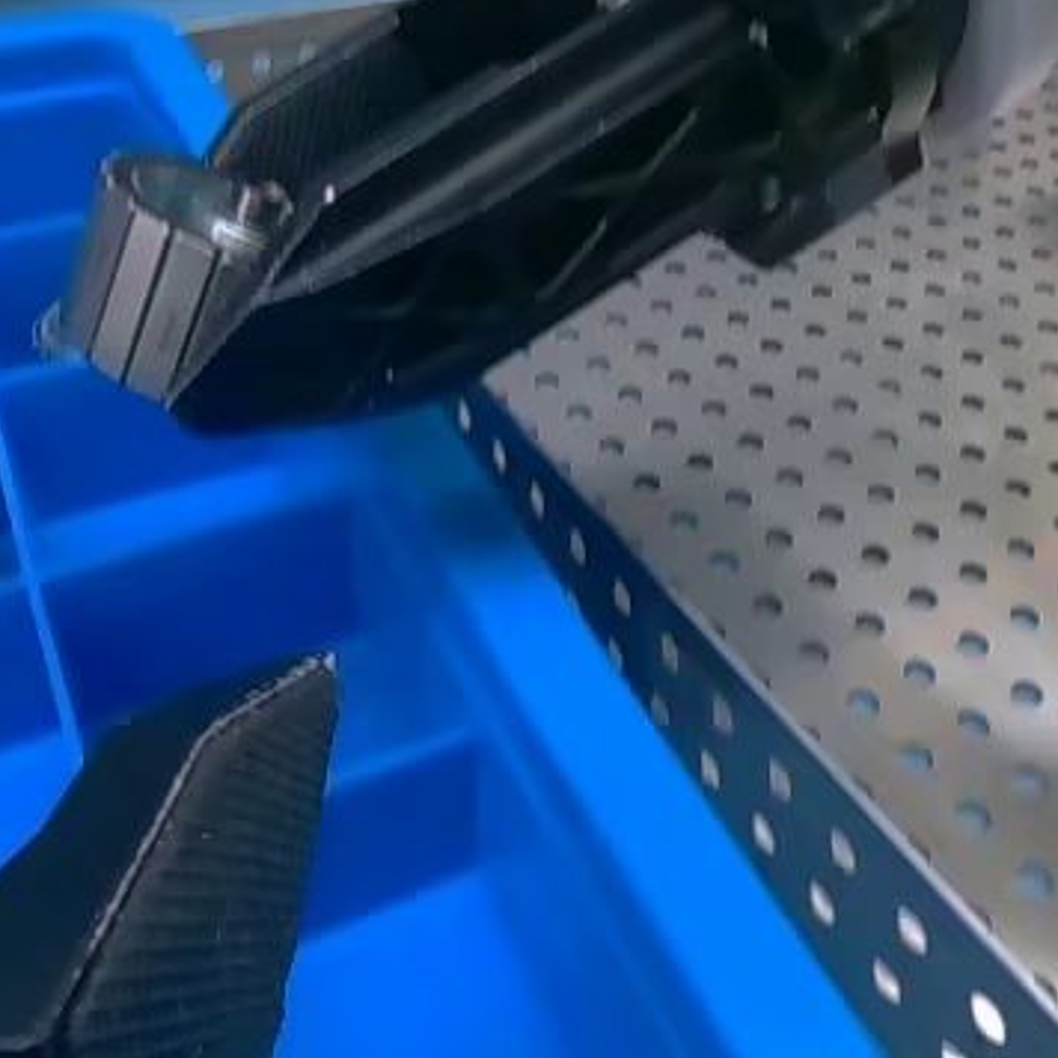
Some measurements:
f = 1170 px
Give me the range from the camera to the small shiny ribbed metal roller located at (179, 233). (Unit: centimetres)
About 12.3 centimetres
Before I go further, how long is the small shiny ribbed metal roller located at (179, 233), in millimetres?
About 27 millimetres
